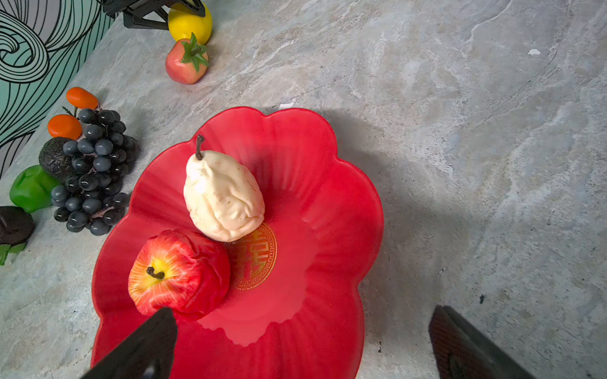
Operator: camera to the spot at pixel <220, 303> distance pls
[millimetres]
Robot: Around 238 mm.
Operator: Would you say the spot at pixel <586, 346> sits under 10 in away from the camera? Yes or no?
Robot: yes
